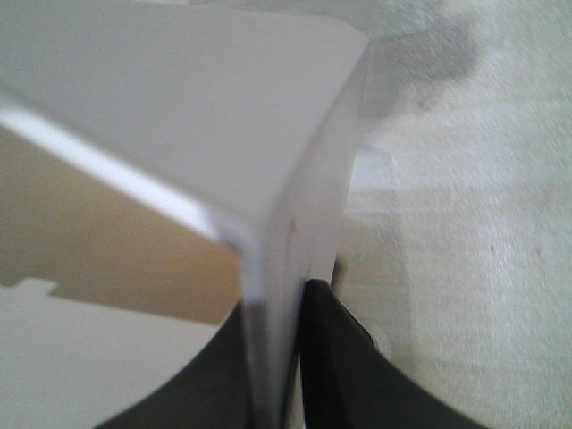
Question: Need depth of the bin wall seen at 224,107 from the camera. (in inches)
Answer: 3.9 in from the camera.

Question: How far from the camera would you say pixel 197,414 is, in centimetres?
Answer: I'd estimate 6.1 cm.

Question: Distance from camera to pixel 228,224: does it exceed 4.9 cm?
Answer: Yes

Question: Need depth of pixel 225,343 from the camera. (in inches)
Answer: The depth is 3.3 in.

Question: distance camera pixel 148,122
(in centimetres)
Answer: 8.6 cm.

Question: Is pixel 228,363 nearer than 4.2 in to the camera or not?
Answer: Yes

